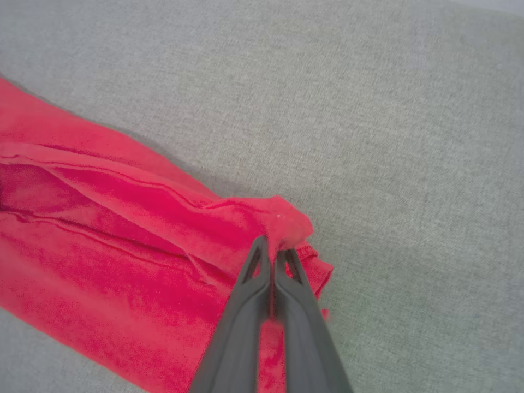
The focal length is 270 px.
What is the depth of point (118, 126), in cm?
22.4
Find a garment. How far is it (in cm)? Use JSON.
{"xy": [71, 225], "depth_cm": 19.9}
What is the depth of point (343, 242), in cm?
18.2
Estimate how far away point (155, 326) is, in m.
0.175
